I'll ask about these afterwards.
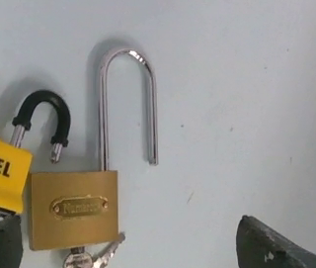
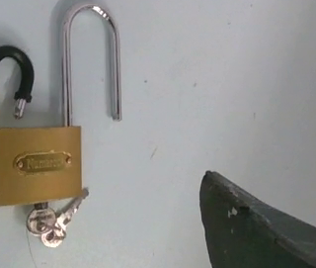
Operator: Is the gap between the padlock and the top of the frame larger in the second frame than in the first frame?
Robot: No
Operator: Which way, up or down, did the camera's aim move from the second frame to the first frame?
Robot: Up
